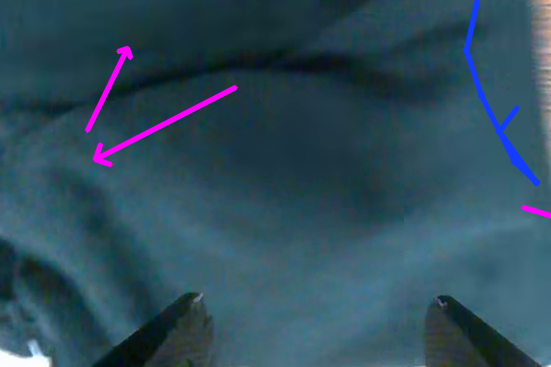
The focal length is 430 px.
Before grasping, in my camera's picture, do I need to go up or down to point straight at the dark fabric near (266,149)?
up

